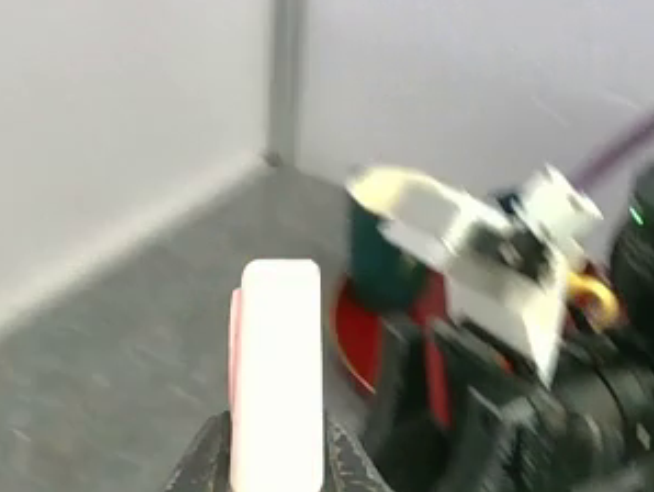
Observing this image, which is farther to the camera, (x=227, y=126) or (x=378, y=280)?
(x=227, y=126)

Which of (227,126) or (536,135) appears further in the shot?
(227,126)

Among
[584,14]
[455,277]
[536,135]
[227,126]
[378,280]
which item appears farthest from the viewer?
[227,126]

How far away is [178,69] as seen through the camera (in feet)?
2.852

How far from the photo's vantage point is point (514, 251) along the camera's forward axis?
291 millimetres

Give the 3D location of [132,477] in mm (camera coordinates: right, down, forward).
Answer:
(-140, 166, 601)

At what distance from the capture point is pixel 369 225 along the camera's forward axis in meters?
0.726

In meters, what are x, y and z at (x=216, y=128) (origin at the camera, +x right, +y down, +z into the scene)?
(-0.122, -0.127, 0.952)

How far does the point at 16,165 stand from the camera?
2.385 ft

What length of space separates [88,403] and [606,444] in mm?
449

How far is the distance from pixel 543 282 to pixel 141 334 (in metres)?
0.505

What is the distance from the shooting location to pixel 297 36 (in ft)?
3.221

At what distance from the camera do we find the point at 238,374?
11.6cm

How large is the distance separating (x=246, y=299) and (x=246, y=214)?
0.801m

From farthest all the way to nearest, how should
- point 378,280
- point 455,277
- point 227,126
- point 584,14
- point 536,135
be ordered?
point 227,126
point 536,135
point 584,14
point 378,280
point 455,277

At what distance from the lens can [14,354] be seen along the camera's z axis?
70.5 cm

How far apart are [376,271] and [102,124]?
0.945 ft

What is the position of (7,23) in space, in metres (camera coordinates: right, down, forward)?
(-0.249, -0.173, 0.675)

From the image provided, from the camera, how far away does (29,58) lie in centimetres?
70.3

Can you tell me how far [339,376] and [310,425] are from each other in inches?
23.99

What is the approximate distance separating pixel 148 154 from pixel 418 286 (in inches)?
12.17

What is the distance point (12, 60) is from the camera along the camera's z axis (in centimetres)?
69.1

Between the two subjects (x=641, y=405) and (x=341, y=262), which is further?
(x=341, y=262)
